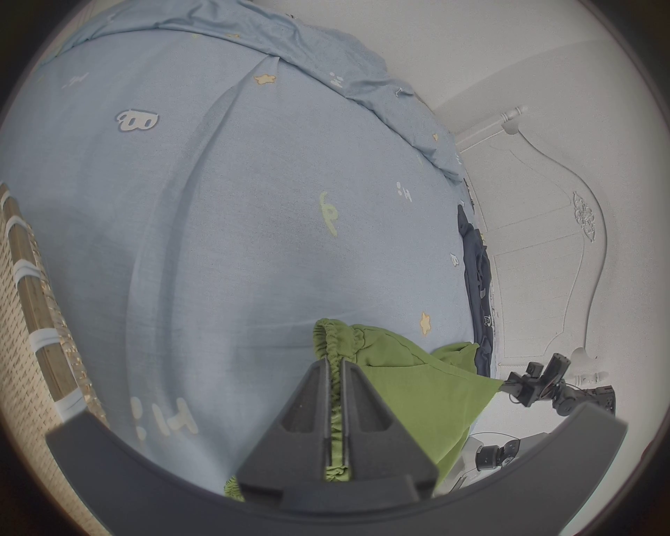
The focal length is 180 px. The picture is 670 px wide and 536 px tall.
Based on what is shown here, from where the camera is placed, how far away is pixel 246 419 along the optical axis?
10.3 cm

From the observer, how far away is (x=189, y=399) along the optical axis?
0.085m

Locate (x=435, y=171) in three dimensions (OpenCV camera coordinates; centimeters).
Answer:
(34.1, -32.8, 51.9)

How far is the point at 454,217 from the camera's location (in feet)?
1.663

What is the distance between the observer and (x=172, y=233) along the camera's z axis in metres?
0.102

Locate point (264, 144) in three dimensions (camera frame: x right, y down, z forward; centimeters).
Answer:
(-7.5, -13.2, 16.3)

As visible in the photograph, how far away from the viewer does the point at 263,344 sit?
12.8 centimetres

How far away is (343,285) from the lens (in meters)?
0.186

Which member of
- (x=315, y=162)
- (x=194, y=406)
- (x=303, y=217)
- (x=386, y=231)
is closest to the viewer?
(x=194, y=406)

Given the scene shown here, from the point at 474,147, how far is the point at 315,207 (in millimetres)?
1251

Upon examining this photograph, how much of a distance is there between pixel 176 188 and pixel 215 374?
0.471 ft

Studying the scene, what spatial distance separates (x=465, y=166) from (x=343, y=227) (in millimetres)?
1165

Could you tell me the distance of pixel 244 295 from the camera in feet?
0.419

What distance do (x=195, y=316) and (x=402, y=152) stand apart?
0.494 metres

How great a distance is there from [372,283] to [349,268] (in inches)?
1.52

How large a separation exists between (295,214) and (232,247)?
2.66 inches

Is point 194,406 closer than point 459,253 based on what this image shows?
Yes

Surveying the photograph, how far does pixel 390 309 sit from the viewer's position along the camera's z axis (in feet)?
0.731

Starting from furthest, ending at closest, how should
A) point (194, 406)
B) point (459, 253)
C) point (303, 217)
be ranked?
point (459, 253) → point (303, 217) → point (194, 406)

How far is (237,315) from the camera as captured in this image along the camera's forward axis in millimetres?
122

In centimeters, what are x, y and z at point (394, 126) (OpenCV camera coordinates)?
(15.5, -36.6, 38.0)

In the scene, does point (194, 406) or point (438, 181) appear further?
point (438, 181)
